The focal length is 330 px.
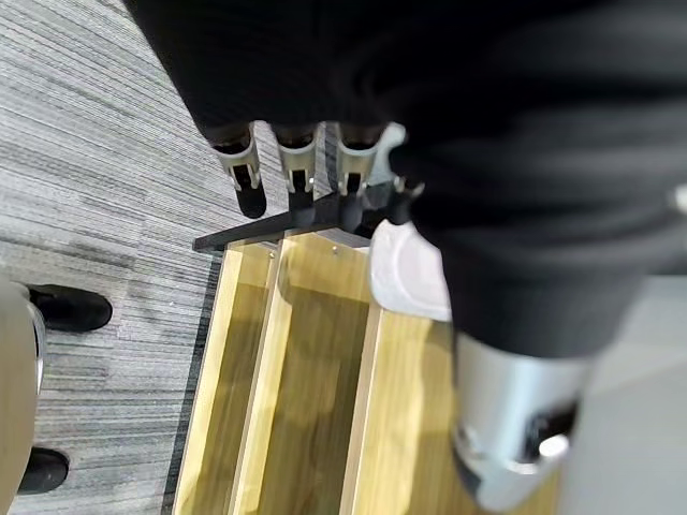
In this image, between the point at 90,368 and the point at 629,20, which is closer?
the point at 629,20

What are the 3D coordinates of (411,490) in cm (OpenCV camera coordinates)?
(6.1, 21.3, 33.5)

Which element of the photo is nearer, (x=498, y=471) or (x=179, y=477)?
(x=498, y=471)

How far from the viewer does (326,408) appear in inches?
18.82

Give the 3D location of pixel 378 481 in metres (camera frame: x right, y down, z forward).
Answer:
(0.026, 0.186, 0.308)

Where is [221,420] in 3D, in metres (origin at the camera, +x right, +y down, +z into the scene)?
(-0.218, 0.241, 0.568)

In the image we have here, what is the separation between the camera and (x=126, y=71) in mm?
554

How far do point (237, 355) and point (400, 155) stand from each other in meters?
0.586

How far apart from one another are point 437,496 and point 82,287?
0.581m

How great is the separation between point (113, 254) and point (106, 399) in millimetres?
236

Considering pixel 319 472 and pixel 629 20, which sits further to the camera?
pixel 319 472

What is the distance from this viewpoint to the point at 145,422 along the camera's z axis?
1.901 ft

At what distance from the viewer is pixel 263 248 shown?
2.008 feet

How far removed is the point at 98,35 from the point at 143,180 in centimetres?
23.5

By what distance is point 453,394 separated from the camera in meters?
0.386

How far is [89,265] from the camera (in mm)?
527

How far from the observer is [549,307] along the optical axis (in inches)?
1.90

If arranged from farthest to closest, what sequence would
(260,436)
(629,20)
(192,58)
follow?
(260,436) → (192,58) → (629,20)

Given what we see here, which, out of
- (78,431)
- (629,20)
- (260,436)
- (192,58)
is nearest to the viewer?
(629,20)

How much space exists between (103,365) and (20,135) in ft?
1.188

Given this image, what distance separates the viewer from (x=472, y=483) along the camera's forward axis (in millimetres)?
69

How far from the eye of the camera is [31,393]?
15.9 cm
